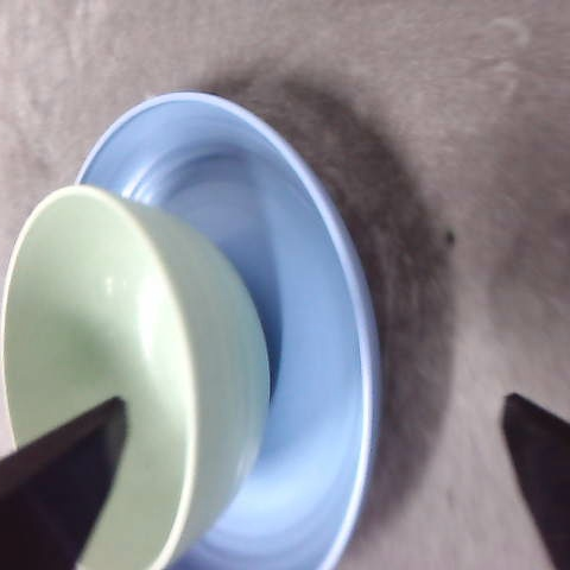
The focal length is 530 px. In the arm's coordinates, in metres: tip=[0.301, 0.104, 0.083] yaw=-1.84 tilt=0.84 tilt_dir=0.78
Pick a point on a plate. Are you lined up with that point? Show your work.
Plate: at (304, 309)
Going straight down, the gripper lands at: (449, 381)
Gap right in the picture ≈ -0.057 m
Gap up in the picture ≈ 0.021 m
Picture right, in the arm's axes = (cos(yaw), sin(yaw)) = (cos(-1.84), sin(-1.84)) = (-0.266, -0.964)
Picture up, in the arm's axes = (-sin(yaw), cos(yaw)) = (0.964, -0.266)
Move = gap right × picture right + gap up × picture up = -0.057 × (-0.266, -0.964) + 0.021 × (0.964, -0.266) = (0.035, 0.049) m
Target = tip + move = (0.301, 0.104) + (0.035, 0.049) = (0.336, 0.153) m
Distance to move = √(0.035² + 0.049²) = 0.060 m
Lined up (within 0.02 m)? 0.060 ≥ 0.02, so no
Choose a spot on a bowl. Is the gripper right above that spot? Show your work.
Bowl: at (103, 344)
Going straight down, the gripper lands at: (449, 381)
Gap right in the picture ≈ -0.163 m
Gap up in the picture ≈ 0.000 m
Picture right, in the arm's axes = (cos(yaw), sin(yaw)) = (cos(-1.84), sin(-1.84)) = (-0.266, -0.964)
Picture up, in the arm's axes = (-sin(yaw), cos(yaw)) = (0.964, -0.266)
Move = gap right × picture right + gap up × picture up = -0.163 × (-0.266, -0.964) + 0.000 × (0.964, -0.266) = (0.043, 0.157) m
Target = tip + move = (0.301, 0.104) + (0.043, 0.157) = (0.344, 0.261) m
Distance to move = √(0.043² + 0.157²) = 0.163 m
Lined up (within 0.02 m)? 0.163 ≥ 0.02, so no
